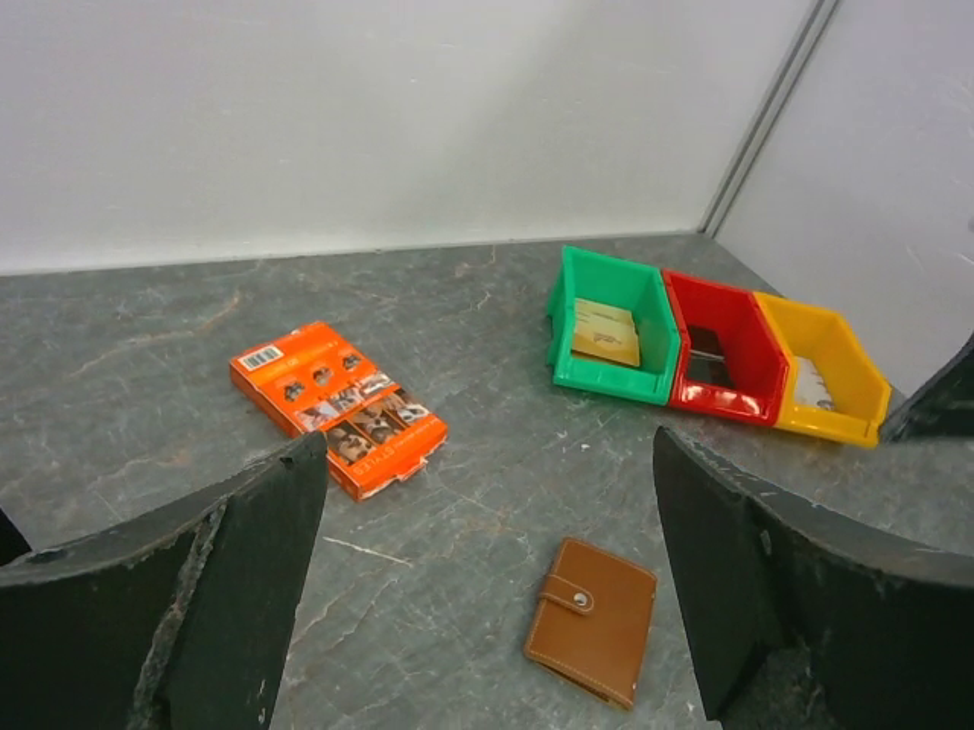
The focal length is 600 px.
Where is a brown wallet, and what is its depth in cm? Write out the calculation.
Location: (597, 596)
Edges: (539, 607), (647, 636)
Span in pixels = √((647 - 539)² + (636 - 607)²) = 112 px
Actual span ≈ 8.2 cm
Depth = focal length × actual span / span in pixels = 600 × 8.2 / 112 = 43.9 cm
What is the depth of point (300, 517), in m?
0.127
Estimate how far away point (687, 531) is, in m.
0.121
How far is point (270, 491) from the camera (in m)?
0.111
